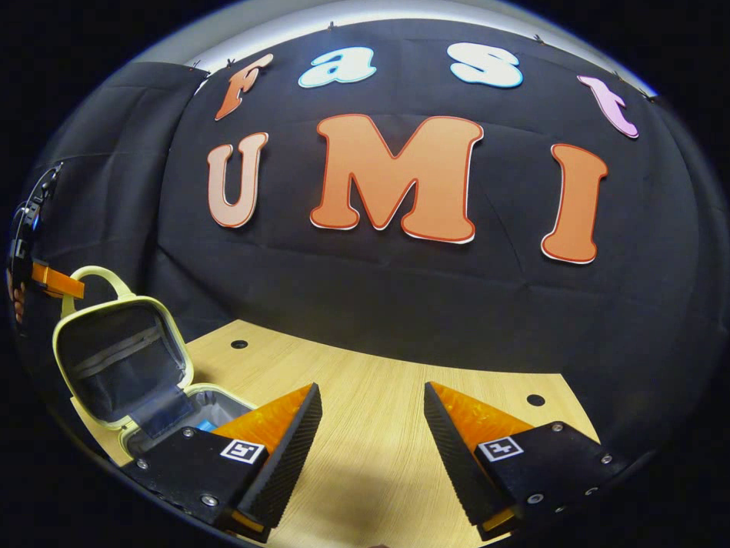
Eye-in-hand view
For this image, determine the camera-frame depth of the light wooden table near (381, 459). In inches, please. Roughly 12in.
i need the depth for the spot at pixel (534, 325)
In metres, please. Roughly 0.46m.
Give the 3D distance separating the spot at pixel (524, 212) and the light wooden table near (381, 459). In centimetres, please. Roughly 58cm.
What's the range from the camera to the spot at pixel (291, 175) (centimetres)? Roughly 53cm.
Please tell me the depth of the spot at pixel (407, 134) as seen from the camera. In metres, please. Roughly 0.43m.
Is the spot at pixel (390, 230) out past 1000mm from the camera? No.
